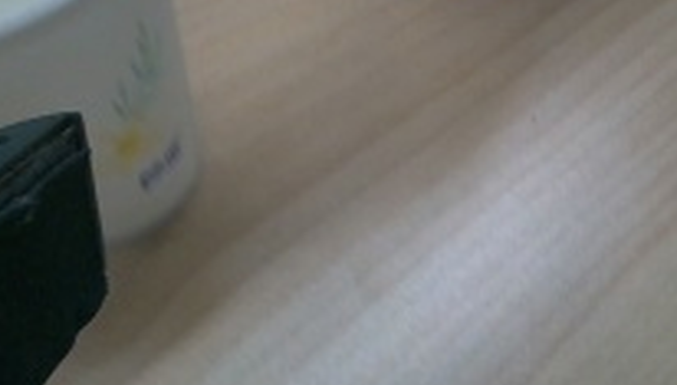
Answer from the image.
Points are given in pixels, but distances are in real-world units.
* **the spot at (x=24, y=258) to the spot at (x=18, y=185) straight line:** 0.8 centimeters
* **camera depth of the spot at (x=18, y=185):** 7.7 centimeters
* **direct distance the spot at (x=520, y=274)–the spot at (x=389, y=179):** 4.4 centimeters
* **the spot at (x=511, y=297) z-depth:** 17.0 centimeters
